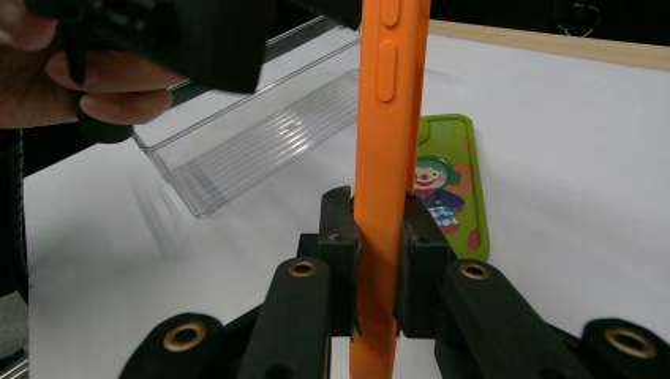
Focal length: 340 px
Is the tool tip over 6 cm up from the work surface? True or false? true
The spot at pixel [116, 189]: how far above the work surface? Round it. 0 cm
